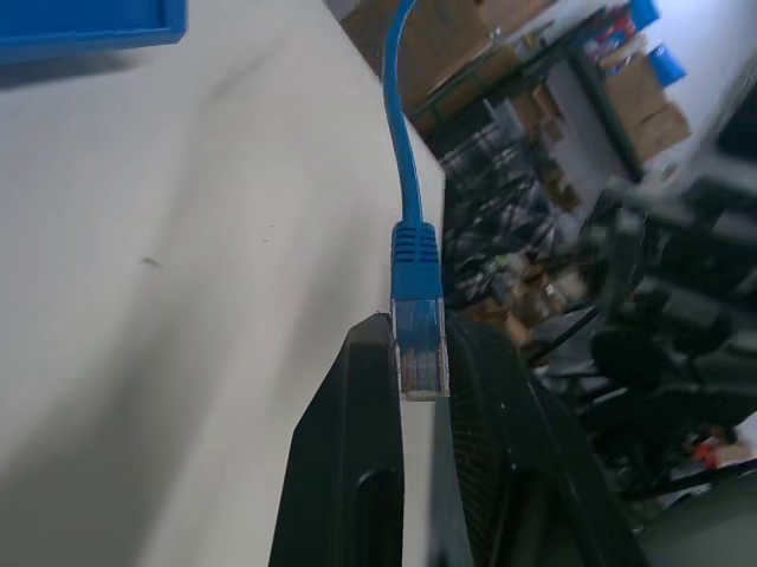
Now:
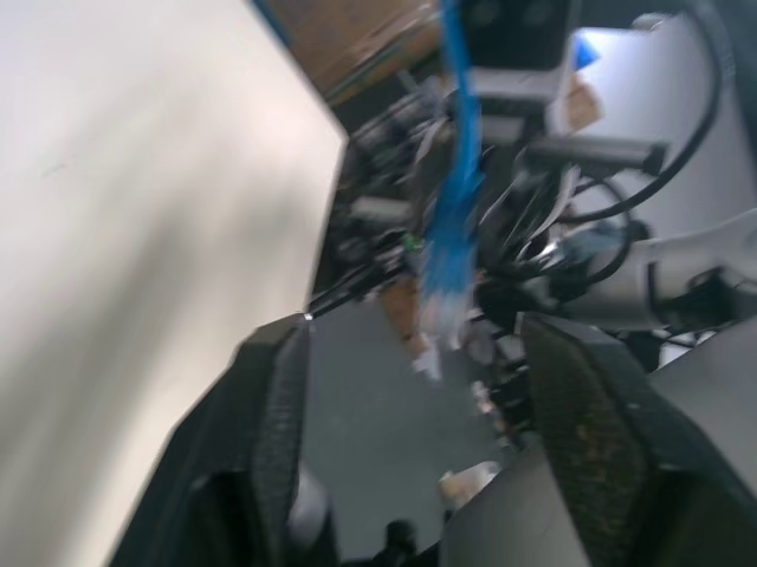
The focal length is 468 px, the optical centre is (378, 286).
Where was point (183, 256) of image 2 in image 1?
[336, 306]
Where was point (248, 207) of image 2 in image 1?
[378, 251]
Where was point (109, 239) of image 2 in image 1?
[282, 294]
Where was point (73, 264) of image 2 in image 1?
[261, 321]
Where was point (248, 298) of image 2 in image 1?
hidden
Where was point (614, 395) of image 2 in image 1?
on the gripper
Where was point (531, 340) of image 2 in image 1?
on the gripper
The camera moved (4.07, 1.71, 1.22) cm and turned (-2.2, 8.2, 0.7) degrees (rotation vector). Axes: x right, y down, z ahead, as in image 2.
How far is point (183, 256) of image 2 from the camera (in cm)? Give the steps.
Same point in image 1: (336, 306)
Lens distortion: small
Corrected for the turn = (336, 306) rotated by (2.2, -8.2, -0.7) degrees = (267, 289)
Disparity in x = 267 − 183 = 84 px
Pixels from centre = 267 − 378 = -111 px
Depth = (focal length × move right − pixels from centre × move ahead) / disparity = (468 × 4.07 − (-111) × 1.22) / 84 = (1904.76 − (-135.42)) / 84 = 2040.18 / 84 = 24.3 cm
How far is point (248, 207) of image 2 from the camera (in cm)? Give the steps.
Same point in image 1: (378, 251)
Lens distortion: small
Corrected for the turn = (378, 251) rotated by (2.2, -8.2, -0.7) degrees = (310, 233)
Disparity in x = 310 − 248 = 62 px
Pixels from centre = 310 − 378 = -68 px
Depth = (focal length × move right − pixels from centre × move ahead) / disparity = (468 × 4.07 − (-68) × 1.22) / 62 = (1904.76 − (-82.96)) / 62 = 1987.72 / 62 = 32.1 cm
